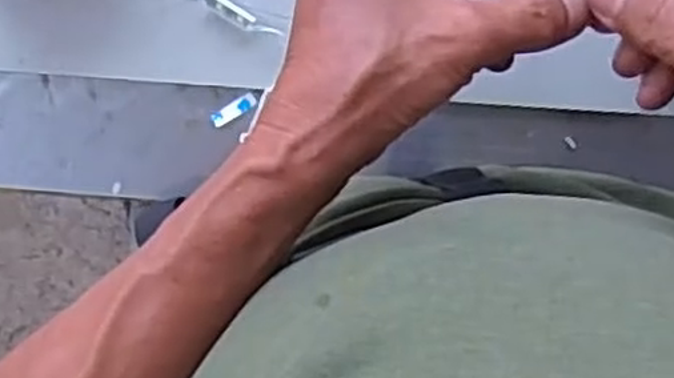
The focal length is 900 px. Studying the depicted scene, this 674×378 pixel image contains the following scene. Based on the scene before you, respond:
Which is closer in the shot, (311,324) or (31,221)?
(311,324)

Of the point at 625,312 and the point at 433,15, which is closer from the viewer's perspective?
the point at 625,312

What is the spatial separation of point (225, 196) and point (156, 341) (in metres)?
0.058

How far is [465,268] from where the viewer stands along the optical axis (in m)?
0.295

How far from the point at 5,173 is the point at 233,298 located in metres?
0.200

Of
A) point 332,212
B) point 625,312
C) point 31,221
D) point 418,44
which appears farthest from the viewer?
point 31,221

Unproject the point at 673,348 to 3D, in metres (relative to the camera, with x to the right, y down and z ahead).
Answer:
(0.093, 0.044, 0.269)

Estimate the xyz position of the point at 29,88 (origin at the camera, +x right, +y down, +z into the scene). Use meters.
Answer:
(-0.162, -0.053, 0.461)

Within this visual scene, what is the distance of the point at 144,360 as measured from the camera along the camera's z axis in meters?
0.320

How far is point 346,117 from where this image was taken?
0.323 metres

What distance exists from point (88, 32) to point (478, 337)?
28.0 cm

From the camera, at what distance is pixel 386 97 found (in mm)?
321

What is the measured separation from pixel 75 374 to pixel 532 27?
0.678 ft

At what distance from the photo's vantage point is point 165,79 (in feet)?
1.527

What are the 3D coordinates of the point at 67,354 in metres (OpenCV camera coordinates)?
(-0.096, 0.059, 0.315)

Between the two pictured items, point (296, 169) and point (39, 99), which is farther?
point (39, 99)

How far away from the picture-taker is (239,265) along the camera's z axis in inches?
12.99

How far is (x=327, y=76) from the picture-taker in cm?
32.5

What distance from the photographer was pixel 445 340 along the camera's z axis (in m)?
0.273

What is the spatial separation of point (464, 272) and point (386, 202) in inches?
4.15

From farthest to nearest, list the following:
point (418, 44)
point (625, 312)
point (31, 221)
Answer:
point (31, 221), point (418, 44), point (625, 312)

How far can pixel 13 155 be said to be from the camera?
46.8cm

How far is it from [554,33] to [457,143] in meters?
0.140
